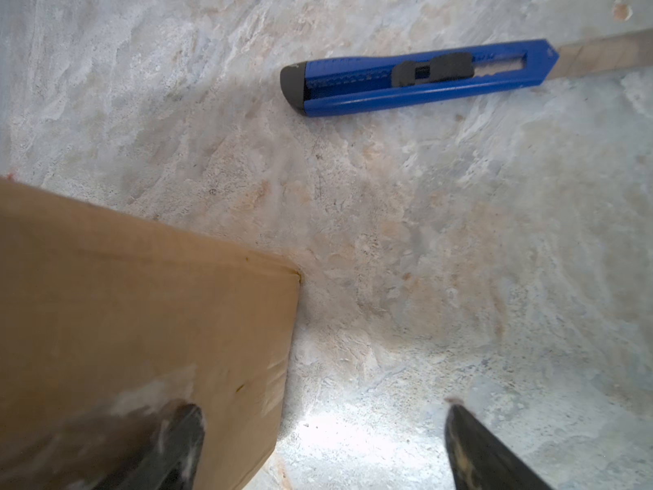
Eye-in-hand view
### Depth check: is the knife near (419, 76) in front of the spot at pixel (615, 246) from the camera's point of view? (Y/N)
N

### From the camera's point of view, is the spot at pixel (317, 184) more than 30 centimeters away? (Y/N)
N

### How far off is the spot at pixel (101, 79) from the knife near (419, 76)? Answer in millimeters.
It's about 303 millimeters.

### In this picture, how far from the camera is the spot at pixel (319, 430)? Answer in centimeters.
Estimated at 17.0 centimeters.

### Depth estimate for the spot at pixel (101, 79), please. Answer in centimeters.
It's roughly 27.7 centimeters from the lens.

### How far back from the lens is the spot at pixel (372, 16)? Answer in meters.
About 0.200 meters from the camera.

